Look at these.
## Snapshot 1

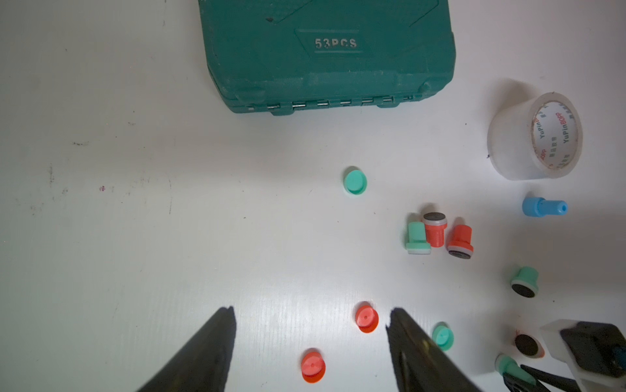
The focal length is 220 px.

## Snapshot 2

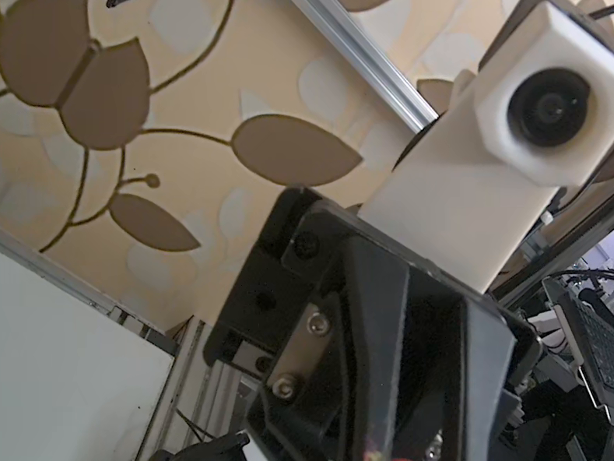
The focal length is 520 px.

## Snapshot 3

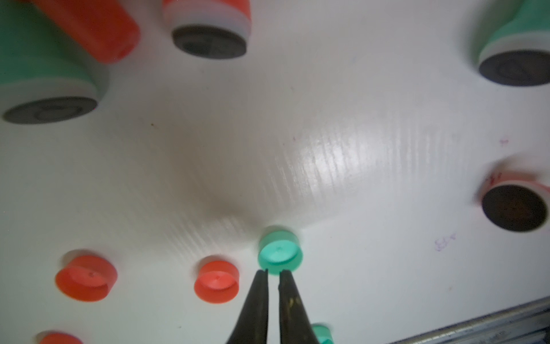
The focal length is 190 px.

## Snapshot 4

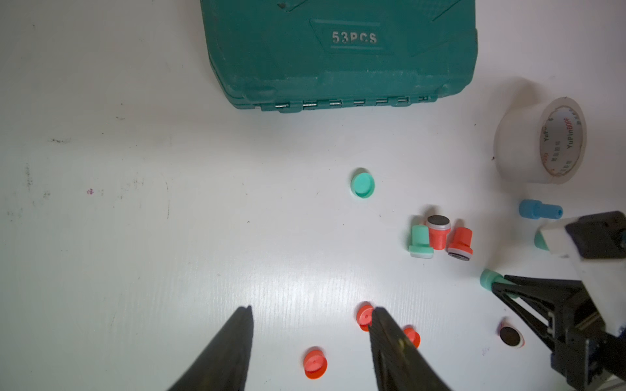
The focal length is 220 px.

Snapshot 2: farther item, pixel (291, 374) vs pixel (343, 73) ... pixel (343, 73)
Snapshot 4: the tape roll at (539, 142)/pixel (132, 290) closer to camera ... pixel (132, 290)
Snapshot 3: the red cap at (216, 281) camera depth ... 0.12 metres
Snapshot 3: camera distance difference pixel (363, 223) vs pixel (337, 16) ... 0.04 metres
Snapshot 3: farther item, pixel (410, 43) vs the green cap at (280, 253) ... the green cap at (280, 253)
